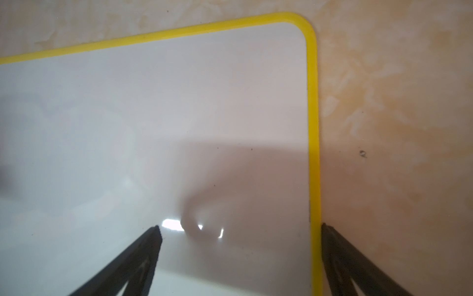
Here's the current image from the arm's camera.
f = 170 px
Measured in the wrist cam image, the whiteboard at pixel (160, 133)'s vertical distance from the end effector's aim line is 42 mm up.
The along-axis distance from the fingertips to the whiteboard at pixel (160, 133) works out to 48 mm.
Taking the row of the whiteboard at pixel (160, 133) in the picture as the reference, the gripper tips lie below it.
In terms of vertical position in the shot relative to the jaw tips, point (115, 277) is further down.
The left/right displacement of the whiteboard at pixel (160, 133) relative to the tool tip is 56 mm left.
